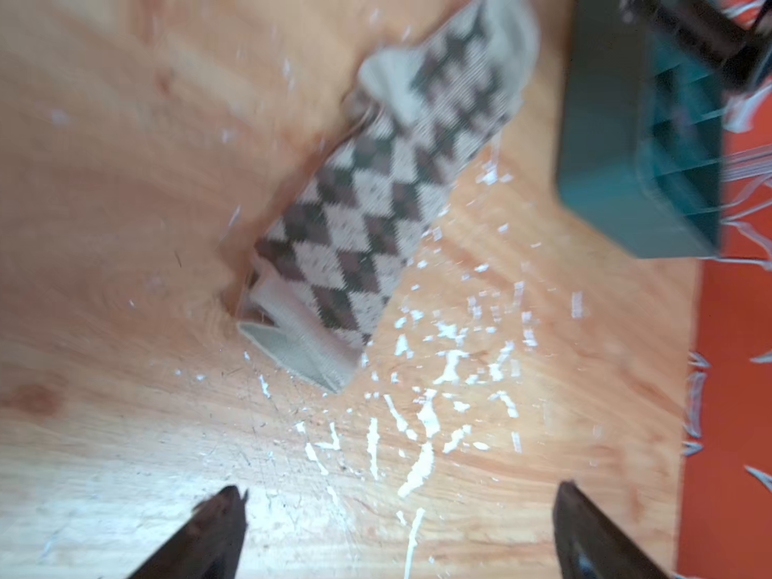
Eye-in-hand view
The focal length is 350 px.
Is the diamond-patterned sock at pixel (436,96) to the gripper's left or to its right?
Easy: right.
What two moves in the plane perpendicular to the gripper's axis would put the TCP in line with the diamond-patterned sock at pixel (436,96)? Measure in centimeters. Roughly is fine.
Shift 3 cm right and 10 cm up.
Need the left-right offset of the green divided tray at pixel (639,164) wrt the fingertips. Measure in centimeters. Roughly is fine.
About 21 cm right.
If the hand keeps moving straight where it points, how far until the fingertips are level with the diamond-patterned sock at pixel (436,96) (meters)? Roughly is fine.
Approx. 0.23 m.
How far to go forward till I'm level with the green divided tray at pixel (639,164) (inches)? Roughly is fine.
10 in forward.
